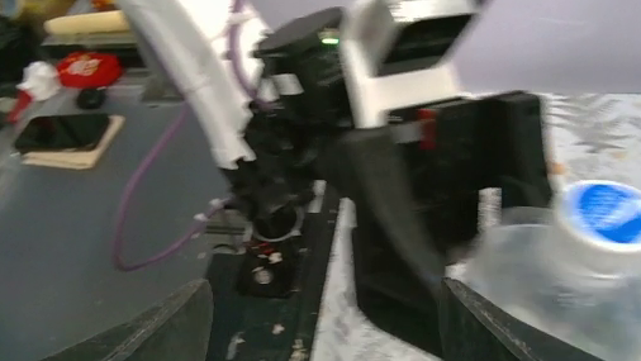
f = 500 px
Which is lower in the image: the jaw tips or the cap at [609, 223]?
The jaw tips are lower in the image.
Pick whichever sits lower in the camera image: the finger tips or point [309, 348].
Point [309, 348] is lower in the camera image.
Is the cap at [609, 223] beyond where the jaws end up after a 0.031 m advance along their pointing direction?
nope
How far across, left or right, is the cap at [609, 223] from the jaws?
Roughly 0.086 m right.
